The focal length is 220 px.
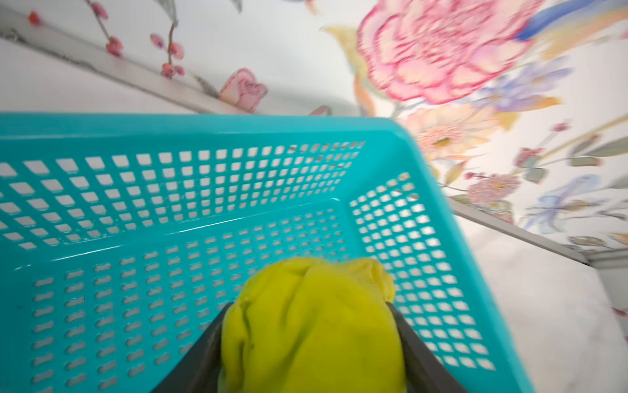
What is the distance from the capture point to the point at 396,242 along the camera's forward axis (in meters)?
0.228

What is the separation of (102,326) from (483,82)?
404mm

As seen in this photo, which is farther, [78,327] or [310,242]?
[310,242]

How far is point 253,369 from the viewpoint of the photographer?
2.52 inches

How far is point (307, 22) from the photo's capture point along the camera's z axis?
0.690 feet

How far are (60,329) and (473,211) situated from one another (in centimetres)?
57.1

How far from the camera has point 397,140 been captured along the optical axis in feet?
0.703

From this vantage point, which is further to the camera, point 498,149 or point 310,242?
point 498,149

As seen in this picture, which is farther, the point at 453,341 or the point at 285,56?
the point at 285,56

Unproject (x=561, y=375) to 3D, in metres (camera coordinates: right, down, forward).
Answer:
(0.389, 0.267, 0.341)

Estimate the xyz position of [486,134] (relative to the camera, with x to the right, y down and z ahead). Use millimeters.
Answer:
(243, -73, 304)

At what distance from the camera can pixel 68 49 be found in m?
0.236

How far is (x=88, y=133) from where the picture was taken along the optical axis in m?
0.107

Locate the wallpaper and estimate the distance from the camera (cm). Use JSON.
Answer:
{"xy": [441, 50], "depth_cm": 22.0}

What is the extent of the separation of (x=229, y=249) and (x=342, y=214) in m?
0.135

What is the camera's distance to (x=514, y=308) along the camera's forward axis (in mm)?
351

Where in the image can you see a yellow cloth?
(313, 323)

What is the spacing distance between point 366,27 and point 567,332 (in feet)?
1.903

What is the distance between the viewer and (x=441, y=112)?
0.279 m
